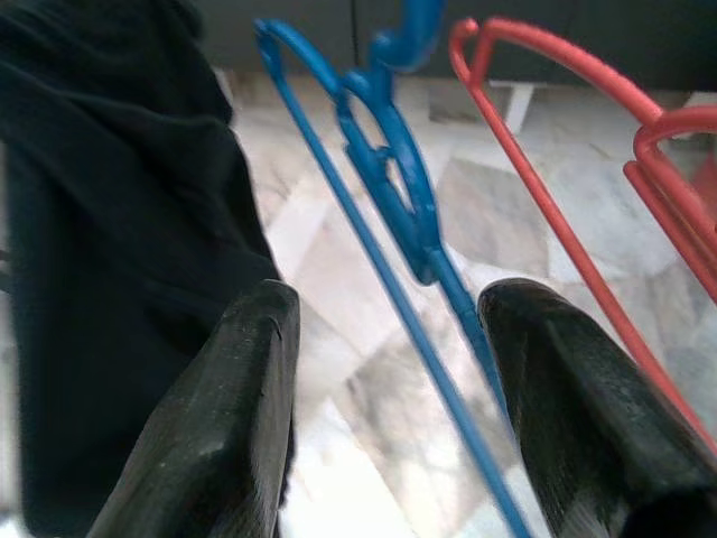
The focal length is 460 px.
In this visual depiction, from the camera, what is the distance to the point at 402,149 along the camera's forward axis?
14.8 cm

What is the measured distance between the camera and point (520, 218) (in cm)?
99.8

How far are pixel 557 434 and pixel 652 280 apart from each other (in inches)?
40.13

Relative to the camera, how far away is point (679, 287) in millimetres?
910

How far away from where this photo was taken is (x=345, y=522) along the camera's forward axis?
2.480 ft

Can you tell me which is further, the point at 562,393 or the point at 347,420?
the point at 347,420

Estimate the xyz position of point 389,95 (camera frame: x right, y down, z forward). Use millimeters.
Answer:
(9, -55, 148)

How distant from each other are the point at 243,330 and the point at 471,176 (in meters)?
1.041

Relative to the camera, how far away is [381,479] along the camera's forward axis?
2.568 ft

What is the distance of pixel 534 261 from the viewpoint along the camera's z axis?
37.44 inches

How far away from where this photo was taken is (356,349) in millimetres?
891

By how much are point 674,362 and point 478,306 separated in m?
0.951

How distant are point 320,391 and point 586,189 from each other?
0.724m

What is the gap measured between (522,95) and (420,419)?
2.358 feet

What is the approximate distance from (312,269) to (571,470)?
918 mm

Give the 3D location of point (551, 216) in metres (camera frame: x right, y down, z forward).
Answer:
(0.091, -0.023, 0.217)

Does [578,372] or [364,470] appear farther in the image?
[364,470]

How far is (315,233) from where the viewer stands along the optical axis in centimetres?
100.7

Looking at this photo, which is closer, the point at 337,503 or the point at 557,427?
the point at 557,427

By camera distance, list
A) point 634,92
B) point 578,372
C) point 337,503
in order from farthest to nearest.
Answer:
point 337,503 > point 634,92 > point 578,372

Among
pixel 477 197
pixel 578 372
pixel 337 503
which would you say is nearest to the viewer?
pixel 578 372

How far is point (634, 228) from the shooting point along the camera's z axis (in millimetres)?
970

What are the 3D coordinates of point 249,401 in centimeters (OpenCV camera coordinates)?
(-1.5, 1.8, 6.0)
